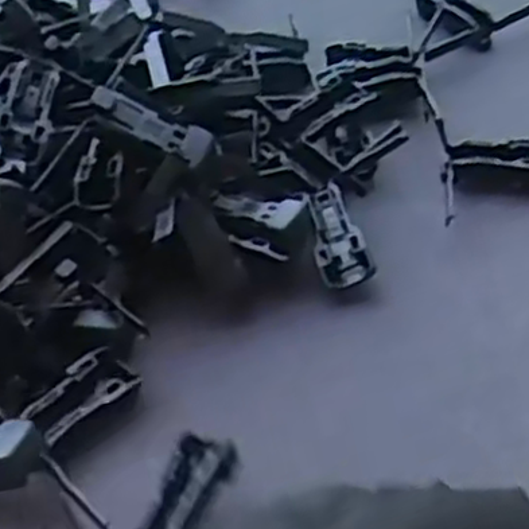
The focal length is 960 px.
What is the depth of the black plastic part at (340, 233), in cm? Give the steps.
Edge pixels: (317, 191), (354, 286)
True size ≈ 4.2 cm
Size in pixels = sqrt((354 - 317)^2 + (286 - 191)^2) = 102 px
Distance = focal length * true size / size in pixels = 960 * 4.2 / 102 = 39.5 cm
